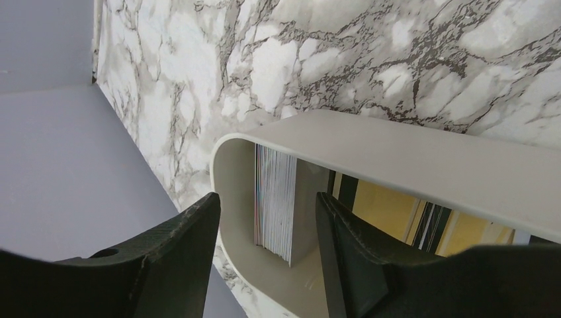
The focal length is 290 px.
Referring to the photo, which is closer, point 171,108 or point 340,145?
point 340,145

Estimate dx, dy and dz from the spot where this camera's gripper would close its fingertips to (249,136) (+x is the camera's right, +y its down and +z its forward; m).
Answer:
(-0.009, -0.031, -0.011)

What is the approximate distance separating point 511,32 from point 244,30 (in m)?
0.168

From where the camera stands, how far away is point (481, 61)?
134 mm

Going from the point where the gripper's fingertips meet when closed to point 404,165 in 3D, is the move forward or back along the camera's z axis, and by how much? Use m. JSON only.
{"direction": "back", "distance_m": 0.038}

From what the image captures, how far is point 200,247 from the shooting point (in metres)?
0.107

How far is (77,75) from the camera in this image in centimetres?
45.2

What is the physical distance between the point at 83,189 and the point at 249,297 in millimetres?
273

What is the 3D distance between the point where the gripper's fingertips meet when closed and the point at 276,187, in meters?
0.019

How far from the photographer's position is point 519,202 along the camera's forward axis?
89mm

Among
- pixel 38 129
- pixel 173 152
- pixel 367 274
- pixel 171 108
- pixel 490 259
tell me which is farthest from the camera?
pixel 38 129

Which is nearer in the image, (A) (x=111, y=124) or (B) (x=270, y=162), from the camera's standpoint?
(B) (x=270, y=162)

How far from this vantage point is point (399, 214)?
169 millimetres

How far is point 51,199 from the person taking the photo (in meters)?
0.371

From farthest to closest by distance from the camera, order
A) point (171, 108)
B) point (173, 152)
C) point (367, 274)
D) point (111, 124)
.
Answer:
point (111, 124), point (173, 152), point (171, 108), point (367, 274)

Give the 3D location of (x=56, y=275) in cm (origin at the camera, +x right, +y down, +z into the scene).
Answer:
(-3.4, 1.7, 4.3)

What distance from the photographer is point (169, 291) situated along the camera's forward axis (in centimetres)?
7.9

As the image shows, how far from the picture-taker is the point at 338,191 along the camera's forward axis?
0.190 metres

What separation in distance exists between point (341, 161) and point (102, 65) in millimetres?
427

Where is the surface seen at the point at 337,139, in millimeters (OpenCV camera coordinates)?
(26, -11, 137)

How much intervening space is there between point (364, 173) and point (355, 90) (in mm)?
90

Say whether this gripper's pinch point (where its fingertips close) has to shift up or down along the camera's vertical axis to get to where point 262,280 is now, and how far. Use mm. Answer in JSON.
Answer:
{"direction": "down", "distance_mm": 56}

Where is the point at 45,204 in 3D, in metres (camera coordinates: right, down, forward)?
(-0.306, 0.054, 0.364)

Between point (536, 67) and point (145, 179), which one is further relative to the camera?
point (145, 179)

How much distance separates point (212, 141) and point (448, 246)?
8.78 inches

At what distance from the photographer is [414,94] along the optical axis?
15.8cm

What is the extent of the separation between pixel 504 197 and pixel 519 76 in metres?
0.071
